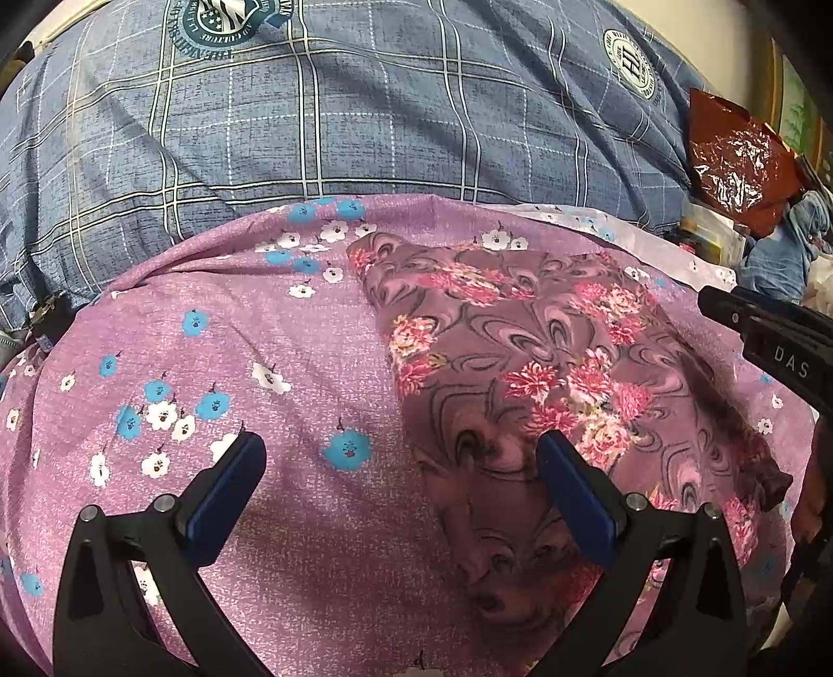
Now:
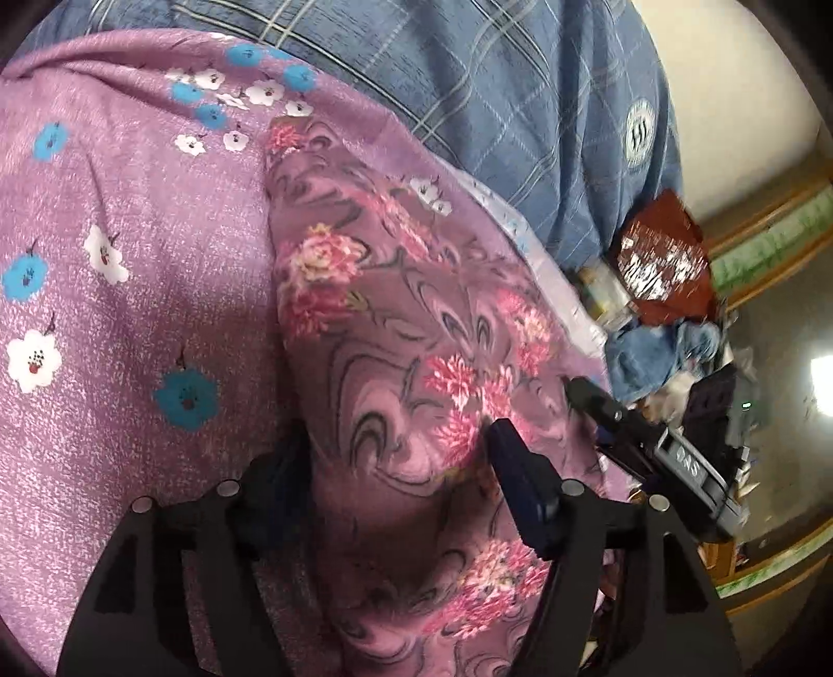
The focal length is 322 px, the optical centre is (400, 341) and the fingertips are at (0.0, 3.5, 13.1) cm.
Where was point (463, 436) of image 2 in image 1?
[550, 423]
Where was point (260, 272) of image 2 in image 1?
[384, 357]
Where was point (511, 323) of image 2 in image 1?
[594, 310]
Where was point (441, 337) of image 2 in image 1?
[512, 355]
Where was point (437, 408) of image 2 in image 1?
[519, 411]
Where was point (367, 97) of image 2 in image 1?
[407, 194]
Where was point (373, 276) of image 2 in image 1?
[445, 337]
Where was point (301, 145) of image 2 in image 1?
[373, 259]
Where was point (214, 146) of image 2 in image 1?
[320, 285]
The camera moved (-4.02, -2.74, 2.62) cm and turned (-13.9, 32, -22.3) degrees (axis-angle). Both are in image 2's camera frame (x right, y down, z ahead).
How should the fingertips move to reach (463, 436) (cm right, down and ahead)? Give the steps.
In image 1: (550, 423)
Lens distortion: too large to triangulate
Depth by eye ≈ 11.1 cm
Right of the camera ≈ 2.3 cm
Down from the camera ≈ 3.4 cm
Offset = (right, down, depth) - fingertips = (2.3, 3.4, 11.1) - (0.0, 3.5, 13.1) = (2.3, -0.1, -2.0) cm
Between the fingers? maybe
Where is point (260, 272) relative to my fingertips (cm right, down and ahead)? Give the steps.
In image 1: (384, 357)
Lens distortion: too large to triangulate
Depth by eye ≈ 12.8 cm
Right of the camera ≈ -6.1 cm
Down from the camera ≈ -3.0 cm
Offset = (right, down, depth) - fingertips = (-6.1, -3.0, 12.8) - (0.0, 3.5, 13.1) = (-6.1, -6.5, -0.3) cm
Between the fingers? no
